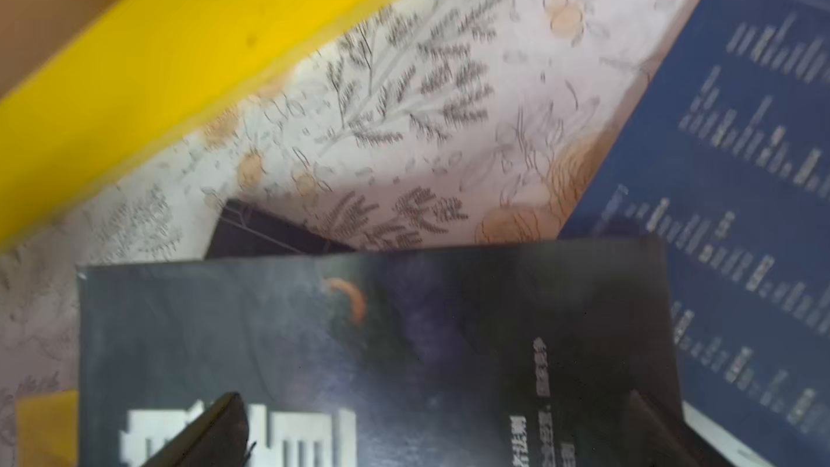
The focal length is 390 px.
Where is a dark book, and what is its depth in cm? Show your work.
Location: (433, 377)
Edges: (81, 395), (680, 395)
Span in the image = 680 − 81 = 599 px
Actual span ≈ 21.0 cm
Depth = focal length × actual span / span in the image = 390 × 21.0 / 599 = 13.7 cm
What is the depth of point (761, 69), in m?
0.126
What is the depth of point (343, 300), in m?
0.139
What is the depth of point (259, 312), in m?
0.143
